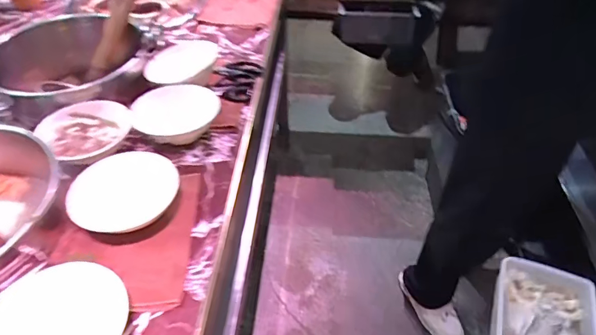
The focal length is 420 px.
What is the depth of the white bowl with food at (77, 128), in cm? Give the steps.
Endpoints: (50, 148), (130, 111)
True size ≈ 18.0 cm
Apparent size = √((130 − 50)² + (148 − 111)²) = 88 px
Depth = focal length × true size / apparent size = 420 × 18.0 / 88 = 85.9 cm
